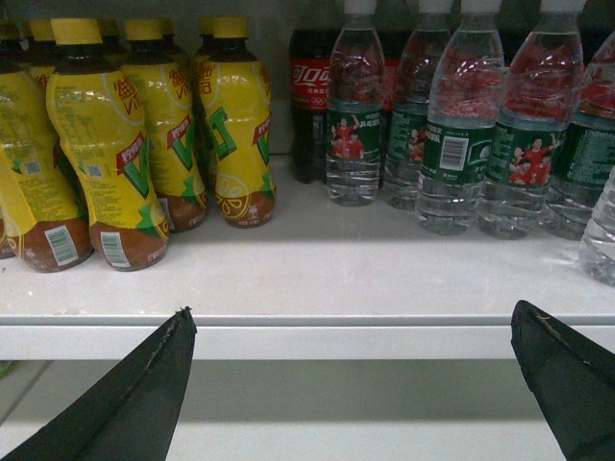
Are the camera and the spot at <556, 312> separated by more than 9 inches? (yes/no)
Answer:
yes
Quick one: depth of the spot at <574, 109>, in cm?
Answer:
I'd say 33.9 centimeters.
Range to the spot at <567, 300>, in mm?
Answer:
Approximately 319 millimeters.
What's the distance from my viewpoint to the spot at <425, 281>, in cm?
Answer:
Around 34.2 centimeters.
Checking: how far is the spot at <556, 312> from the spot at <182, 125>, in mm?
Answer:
The distance is about 367 millimeters.
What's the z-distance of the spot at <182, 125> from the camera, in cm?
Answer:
It's about 36.4 centimeters away.
